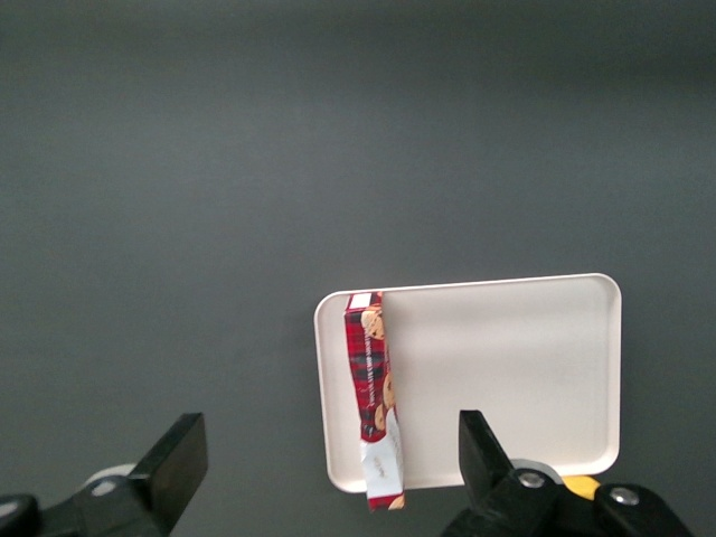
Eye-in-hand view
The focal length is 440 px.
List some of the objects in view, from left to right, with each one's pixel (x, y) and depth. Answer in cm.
red cookie box: [368, 355], 46.3 cm
white rectangular tray: [539, 357], 53.6 cm

